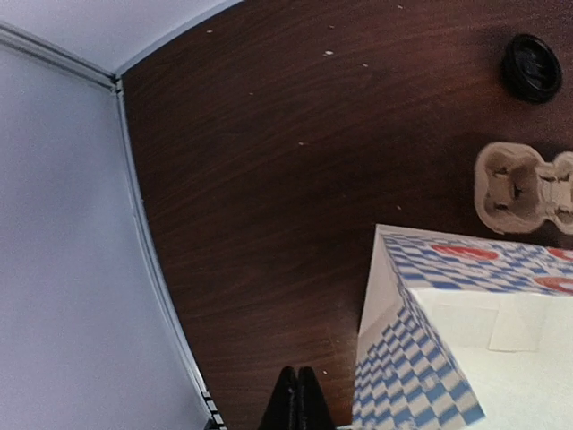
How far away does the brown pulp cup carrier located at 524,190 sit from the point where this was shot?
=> 304 millimeters
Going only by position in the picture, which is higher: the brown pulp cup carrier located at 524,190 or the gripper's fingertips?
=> The brown pulp cup carrier located at 524,190
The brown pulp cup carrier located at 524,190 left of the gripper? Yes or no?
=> No
